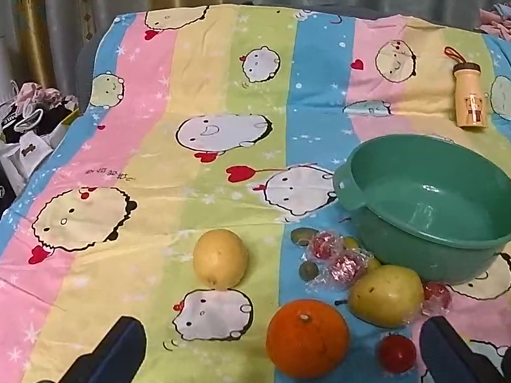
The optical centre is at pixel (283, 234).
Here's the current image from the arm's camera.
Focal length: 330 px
how far is the pear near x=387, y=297 from the camera along each axis (x right, y down, z forward)? give three numbers in inches. -> [3.2, 2.3, 9.9]
